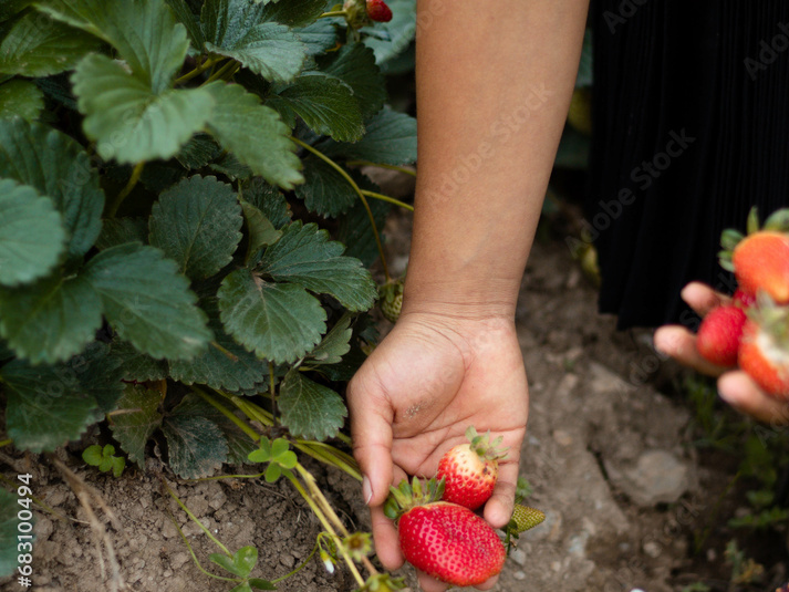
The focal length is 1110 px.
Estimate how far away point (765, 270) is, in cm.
45.0
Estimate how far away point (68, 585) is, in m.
0.51
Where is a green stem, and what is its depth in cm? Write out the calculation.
Location: (359, 195)
Edge pixels: (294, 136), (391, 280)
Size in pixels = √((391 - 294)² + (280 - 136)²) = 174 px
Real size ≈ 9.9 cm
Depth = focal length × real size / size in pixels = 1110 × 9.9 / 174 = 63.2 cm
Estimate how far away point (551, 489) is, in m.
0.71
